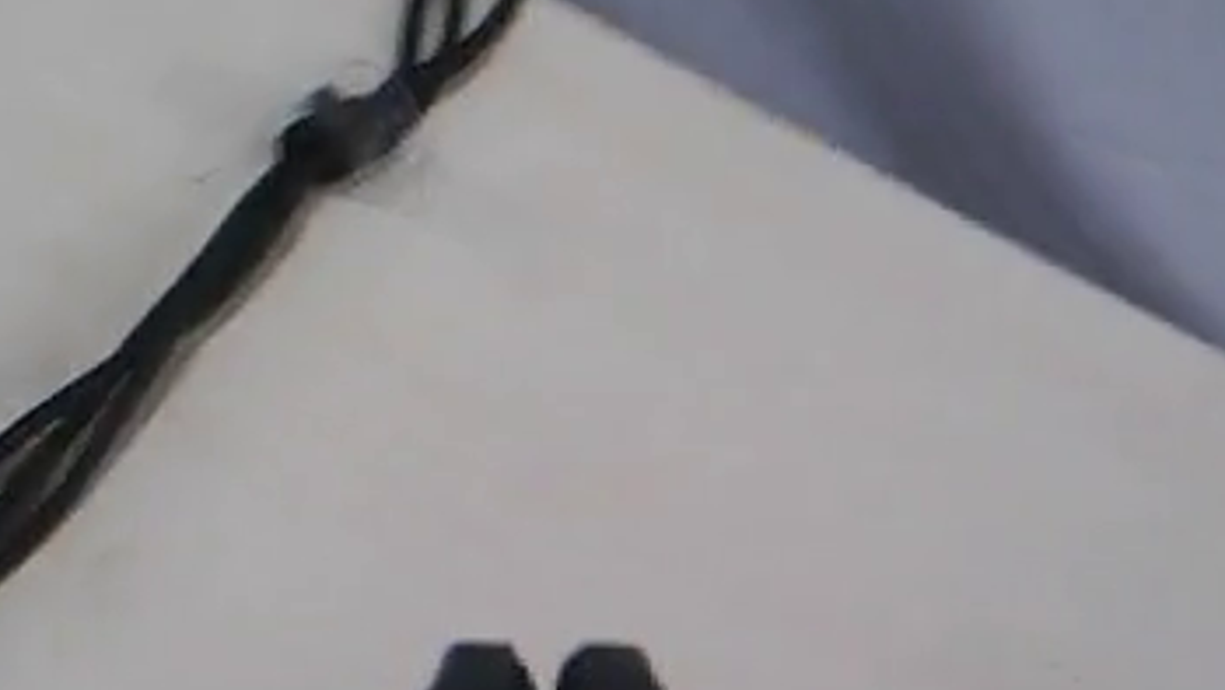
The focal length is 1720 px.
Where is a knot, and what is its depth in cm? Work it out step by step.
Pixel: (341, 134)
Edge pixels: (328, 90), (371, 166)
Apparent size = √((371 - 328)² + (166 - 90)²) = 87 px
True size ≈ 2.8 cm
Distance from the camera = focal length × true size / apparent size = 1720 × 2.8 / 87 = 55.4 cm
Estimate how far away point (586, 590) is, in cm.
48.5
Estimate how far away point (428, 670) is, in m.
0.459
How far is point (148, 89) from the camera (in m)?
0.565
